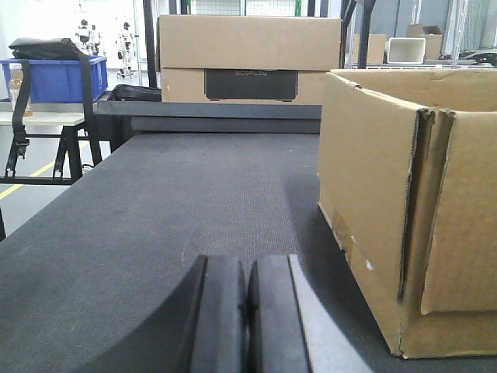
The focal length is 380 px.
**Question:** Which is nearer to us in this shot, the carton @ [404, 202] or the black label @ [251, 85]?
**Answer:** the carton

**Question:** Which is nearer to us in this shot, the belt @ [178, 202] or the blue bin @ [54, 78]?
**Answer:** the belt

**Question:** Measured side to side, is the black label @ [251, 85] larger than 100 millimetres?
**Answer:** no

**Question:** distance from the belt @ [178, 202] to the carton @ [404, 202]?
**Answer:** about 38.9 centimetres

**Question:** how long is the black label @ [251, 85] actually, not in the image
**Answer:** about 24.2 centimetres

